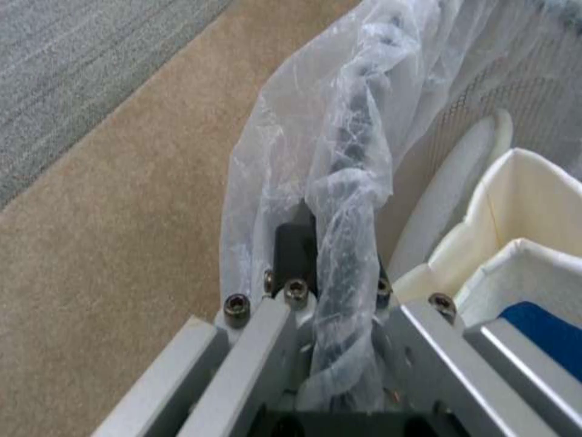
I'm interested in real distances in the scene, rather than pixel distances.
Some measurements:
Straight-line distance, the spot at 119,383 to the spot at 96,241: 14.1cm.
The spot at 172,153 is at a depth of 45.8cm.
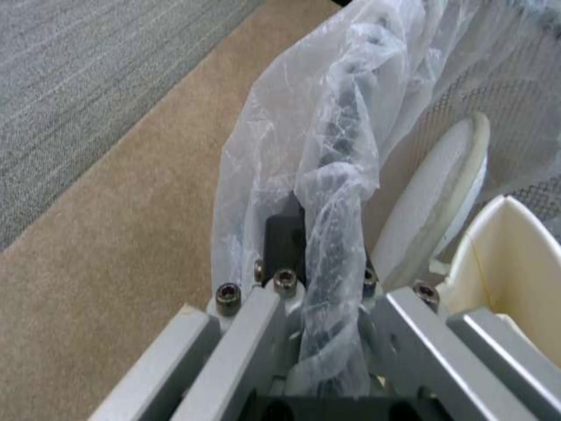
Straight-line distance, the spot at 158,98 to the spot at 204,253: 29.1cm.
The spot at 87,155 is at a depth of 48.6cm.
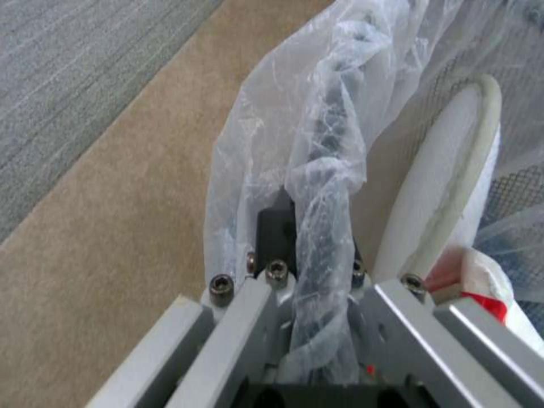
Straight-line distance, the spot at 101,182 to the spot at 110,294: 16.2cm.
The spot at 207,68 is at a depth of 66.2cm.
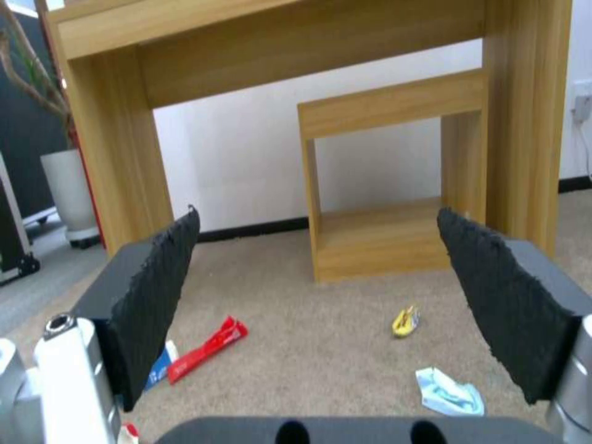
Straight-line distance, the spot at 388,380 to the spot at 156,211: 98.2cm.
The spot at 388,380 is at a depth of 65.0cm.
